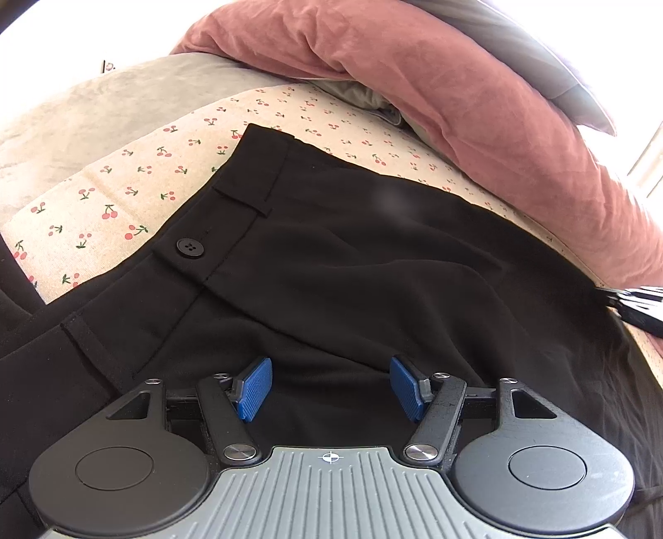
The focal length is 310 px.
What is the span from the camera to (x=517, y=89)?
28.9 cm

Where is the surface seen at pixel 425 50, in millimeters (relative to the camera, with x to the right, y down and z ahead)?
(118, -296, 290)

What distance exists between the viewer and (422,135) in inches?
15.31

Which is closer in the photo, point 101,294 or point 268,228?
point 101,294

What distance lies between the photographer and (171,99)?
267 mm

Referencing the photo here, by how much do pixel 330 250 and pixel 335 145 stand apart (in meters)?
0.171

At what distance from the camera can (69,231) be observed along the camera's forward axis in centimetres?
14.8

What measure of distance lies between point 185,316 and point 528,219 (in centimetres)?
45.9

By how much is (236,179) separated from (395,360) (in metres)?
0.163

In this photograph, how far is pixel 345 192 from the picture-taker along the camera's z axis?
228 millimetres

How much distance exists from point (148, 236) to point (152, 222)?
13 mm

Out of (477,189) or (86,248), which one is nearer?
(86,248)

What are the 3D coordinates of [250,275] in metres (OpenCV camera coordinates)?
(-0.044, -0.007, 0.165)

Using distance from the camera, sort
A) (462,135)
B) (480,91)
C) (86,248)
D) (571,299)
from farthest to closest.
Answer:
1. (462,135)
2. (480,91)
3. (571,299)
4. (86,248)

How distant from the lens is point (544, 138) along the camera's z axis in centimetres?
29.3

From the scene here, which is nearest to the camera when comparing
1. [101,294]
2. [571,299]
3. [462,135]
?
[101,294]

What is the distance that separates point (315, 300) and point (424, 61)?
340 millimetres

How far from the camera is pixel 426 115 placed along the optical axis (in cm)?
34.7

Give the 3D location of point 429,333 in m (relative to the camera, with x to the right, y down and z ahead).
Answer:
(0.055, 0.026, 0.168)

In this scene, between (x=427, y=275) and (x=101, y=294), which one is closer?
(x=101, y=294)

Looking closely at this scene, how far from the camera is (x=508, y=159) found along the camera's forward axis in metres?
0.325

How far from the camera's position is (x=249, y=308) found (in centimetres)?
15.2

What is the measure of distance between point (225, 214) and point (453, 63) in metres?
0.337
